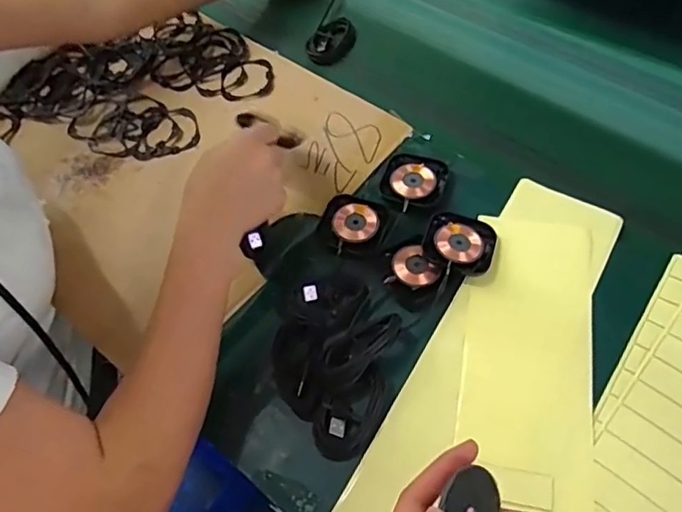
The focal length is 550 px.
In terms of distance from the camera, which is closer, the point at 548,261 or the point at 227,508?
the point at 548,261

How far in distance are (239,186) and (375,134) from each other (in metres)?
0.192

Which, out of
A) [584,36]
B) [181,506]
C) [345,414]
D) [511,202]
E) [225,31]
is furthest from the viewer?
[181,506]

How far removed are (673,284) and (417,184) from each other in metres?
0.231

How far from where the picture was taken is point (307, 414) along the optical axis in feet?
1.386

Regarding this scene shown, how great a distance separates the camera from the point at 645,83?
67.9 centimetres

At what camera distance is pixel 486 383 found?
16.85 inches

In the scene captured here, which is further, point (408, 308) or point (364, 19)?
point (364, 19)

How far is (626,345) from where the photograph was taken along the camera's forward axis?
1.405ft

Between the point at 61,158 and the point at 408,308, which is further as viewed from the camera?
the point at 61,158

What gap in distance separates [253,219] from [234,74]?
0.261 meters

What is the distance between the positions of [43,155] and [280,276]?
11.64 inches

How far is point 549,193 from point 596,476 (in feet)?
0.807

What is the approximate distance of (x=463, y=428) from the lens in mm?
412

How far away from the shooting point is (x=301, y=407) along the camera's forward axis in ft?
1.391

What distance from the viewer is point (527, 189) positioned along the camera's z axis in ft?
1.678

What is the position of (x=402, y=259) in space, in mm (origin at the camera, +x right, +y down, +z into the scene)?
(54, 3, 479)

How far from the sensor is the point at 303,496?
0.399 meters

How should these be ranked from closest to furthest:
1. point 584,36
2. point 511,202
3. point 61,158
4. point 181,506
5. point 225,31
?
1. point 511,202
2. point 61,158
3. point 225,31
4. point 584,36
5. point 181,506

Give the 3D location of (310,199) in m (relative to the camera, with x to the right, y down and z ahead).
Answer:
(-0.030, -0.055, 0.536)

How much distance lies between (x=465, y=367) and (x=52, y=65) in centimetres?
55.9

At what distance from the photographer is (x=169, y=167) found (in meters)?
0.563

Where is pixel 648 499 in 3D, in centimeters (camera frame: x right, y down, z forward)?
(21.0, 16.6, 37.2)
